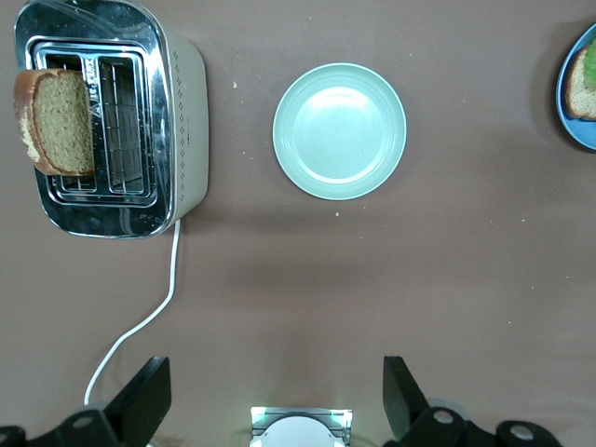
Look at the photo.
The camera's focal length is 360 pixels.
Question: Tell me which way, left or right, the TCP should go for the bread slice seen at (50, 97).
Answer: left

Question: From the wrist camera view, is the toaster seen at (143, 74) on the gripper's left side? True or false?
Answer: True.

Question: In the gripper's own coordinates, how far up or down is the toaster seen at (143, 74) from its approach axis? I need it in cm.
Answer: 20.0 up

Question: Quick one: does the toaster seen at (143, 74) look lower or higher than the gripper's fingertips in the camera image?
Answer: Higher.

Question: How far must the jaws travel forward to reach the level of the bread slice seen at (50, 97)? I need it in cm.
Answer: 19.7

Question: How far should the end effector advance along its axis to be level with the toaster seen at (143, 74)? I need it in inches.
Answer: 8.6

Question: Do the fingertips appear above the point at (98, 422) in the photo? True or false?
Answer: True.

